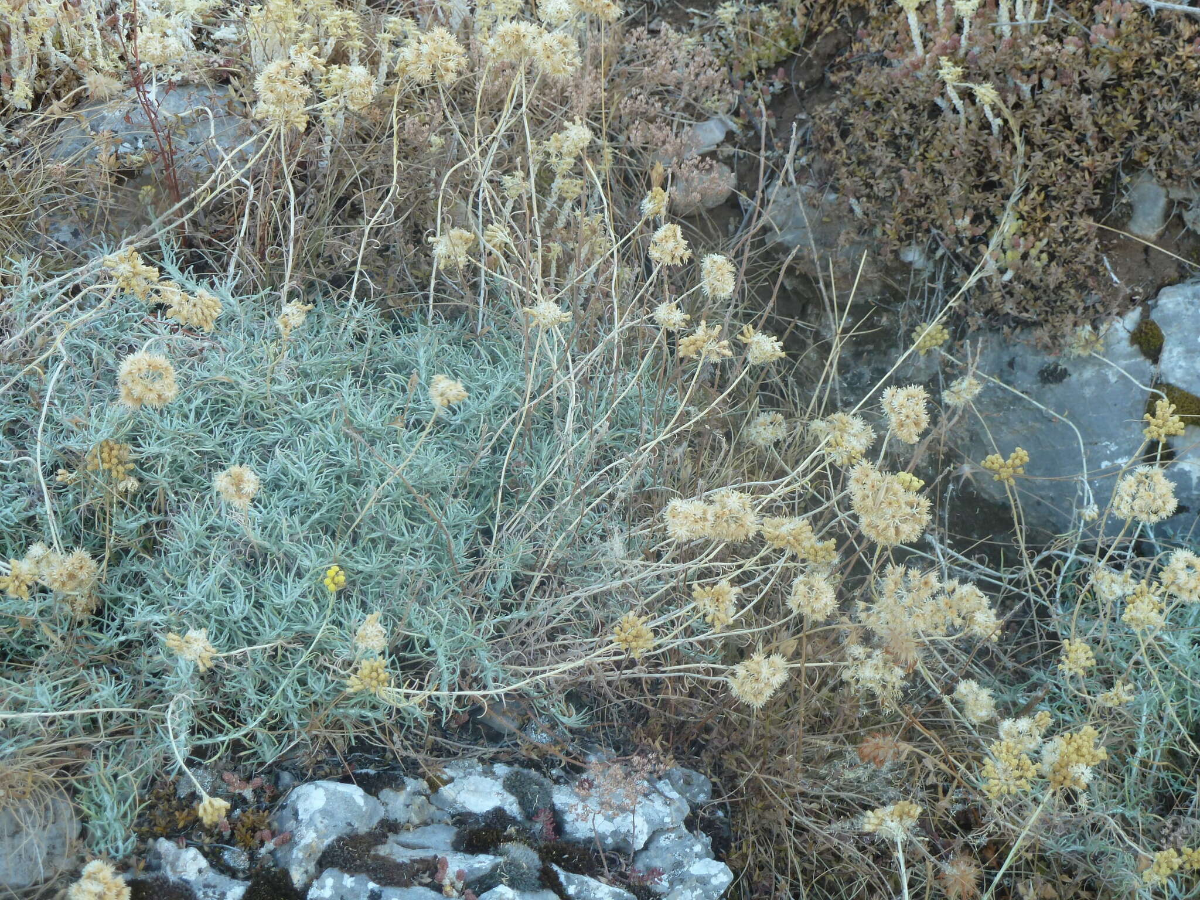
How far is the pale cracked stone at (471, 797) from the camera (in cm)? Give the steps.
Endpoints: (431, 798), (519, 804)
True size ≈ 22.0 cm
Size in pixels = √((519 − 431)² + (804 − 798)²) = 88 px
Focal length ≈ 960 px
Depth = focal length × true size ÷ size in pixels = 960 × 22.0 ÷ 88 = 240.0 cm
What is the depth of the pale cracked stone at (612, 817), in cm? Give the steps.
Endpoints: (558, 815), (689, 809)
True size ≈ 33.4 cm
Size in pixels = √((689 − 558)² + (815 − 809)²) = 131 px
Depth = focal length × true size ÷ size in pixels = 960 × 33.4 ÷ 131 = 244.8 cm
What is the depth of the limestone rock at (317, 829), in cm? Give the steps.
Endpoints: (278, 864), (363, 790)
True size ≈ 26.0 cm
Size in pixels = √((363 − 278)² + (864 − 790)²) = 113 px
Depth = focal length × true size ÷ size in pixels = 960 × 26.0 ÷ 113 = 220.9 cm
